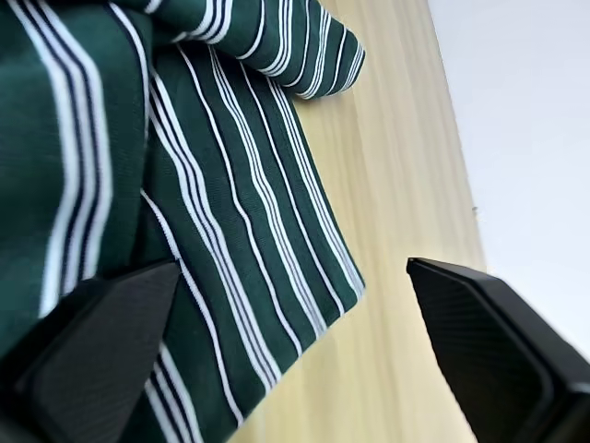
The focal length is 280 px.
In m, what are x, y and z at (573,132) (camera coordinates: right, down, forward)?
(0.521, -0.201, 0.514)

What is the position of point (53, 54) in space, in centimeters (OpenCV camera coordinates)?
(-6.2, -4.7, 7.0)

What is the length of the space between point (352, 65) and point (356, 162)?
69 millimetres

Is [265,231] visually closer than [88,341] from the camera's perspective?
No

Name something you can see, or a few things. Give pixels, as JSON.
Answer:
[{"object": "striped hem", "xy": [239, 212]}]

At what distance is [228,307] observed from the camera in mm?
107

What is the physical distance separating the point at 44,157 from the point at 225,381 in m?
0.085

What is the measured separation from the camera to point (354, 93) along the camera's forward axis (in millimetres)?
248

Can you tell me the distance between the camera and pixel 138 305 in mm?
74

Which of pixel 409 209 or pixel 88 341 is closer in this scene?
pixel 88 341

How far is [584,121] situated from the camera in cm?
50.4

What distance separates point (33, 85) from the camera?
0.066 m

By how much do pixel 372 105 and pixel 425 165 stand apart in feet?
0.486

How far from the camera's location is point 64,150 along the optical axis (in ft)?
0.230

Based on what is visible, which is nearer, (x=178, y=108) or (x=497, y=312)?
(x=497, y=312)

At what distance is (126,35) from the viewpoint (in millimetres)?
83

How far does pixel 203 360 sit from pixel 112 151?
0.071 meters

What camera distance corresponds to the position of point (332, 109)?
21.1cm
